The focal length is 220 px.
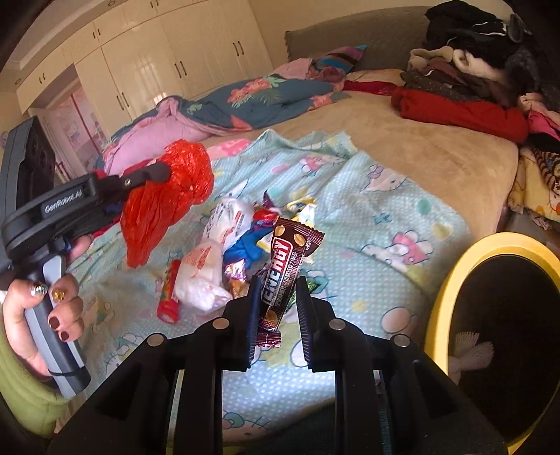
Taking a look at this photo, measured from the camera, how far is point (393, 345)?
0.06 metres

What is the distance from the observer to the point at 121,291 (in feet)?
1.05

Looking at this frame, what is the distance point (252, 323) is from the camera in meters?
0.08

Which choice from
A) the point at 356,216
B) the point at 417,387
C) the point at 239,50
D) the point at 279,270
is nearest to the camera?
the point at 417,387

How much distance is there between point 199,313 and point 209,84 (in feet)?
9.42

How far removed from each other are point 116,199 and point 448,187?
44.7cm

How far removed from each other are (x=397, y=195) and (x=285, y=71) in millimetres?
1280

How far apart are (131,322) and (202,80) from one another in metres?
2.85

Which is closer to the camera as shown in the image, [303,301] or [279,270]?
[303,301]

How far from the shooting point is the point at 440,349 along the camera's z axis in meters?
0.12

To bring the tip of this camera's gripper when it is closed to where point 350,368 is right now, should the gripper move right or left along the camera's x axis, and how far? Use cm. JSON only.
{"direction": "right", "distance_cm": 2.2}

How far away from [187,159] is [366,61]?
1600 millimetres

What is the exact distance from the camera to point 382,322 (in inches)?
7.34

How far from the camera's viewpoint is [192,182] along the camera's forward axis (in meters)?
0.17

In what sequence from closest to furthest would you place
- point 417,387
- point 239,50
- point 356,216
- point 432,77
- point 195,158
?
point 417,387, point 195,158, point 356,216, point 432,77, point 239,50

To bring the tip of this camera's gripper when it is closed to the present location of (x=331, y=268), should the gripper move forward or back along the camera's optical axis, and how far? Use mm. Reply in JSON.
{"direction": "forward", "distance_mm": 115}

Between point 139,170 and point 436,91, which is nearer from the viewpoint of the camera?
point 139,170

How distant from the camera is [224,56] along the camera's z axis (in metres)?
2.03

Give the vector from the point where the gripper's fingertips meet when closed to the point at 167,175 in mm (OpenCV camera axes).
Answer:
(-90, -80, 24)

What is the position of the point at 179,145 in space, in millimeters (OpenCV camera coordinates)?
(-89, -75, 168)

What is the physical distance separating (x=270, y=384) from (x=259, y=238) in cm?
18.2

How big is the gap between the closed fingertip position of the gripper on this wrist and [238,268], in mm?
137

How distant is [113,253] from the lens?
1.365ft

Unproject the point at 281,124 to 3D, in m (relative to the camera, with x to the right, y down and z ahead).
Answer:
(0.013, -0.425, 0.797)

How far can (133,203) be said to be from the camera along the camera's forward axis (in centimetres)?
11.9

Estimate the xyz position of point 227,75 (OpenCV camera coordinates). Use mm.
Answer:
(-664, -2019, 2215)

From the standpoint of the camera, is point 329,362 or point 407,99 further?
point 407,99
